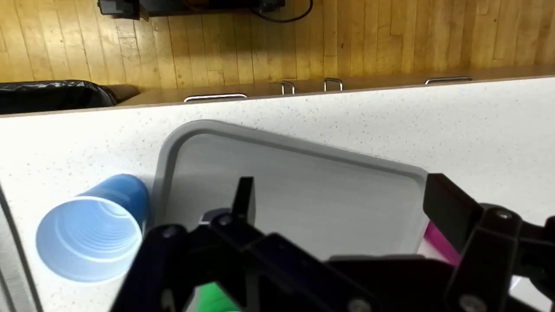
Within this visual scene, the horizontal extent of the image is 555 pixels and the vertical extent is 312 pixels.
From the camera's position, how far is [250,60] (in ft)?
4.221

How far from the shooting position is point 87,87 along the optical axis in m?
0.792

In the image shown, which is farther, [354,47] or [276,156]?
[354,47]

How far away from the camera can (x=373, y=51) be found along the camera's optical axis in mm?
1375

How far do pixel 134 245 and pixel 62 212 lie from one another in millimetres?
77

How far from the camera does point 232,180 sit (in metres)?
0.429

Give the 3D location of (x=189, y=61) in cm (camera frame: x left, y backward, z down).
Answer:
(35.8, -124.8, -35.8)

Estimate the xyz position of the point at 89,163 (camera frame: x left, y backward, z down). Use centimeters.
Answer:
(23.2, -38.5, 1.3)

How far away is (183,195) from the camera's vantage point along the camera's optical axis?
1.375ft

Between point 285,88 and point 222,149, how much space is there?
2.680 ft

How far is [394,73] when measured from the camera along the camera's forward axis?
1.418 meters

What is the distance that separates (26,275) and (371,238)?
480mm

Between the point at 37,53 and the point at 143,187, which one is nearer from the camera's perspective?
the point at 143,187

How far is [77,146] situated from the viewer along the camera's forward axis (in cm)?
37.7

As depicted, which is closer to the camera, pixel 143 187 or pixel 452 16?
pixel 143 187

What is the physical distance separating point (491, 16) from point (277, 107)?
1519 mm

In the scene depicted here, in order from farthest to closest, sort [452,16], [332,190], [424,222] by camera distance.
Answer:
[452,16] → [424,222] → [332,190]

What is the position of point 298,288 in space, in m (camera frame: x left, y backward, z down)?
(-0.005, -0.077, 0.033)

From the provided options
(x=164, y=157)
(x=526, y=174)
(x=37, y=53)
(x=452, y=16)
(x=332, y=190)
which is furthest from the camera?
(x=452, y=16)

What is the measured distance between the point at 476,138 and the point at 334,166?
9.46 inches

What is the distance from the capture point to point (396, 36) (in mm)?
1379

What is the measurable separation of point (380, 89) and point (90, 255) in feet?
1.343

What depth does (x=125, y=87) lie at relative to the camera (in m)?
1.222
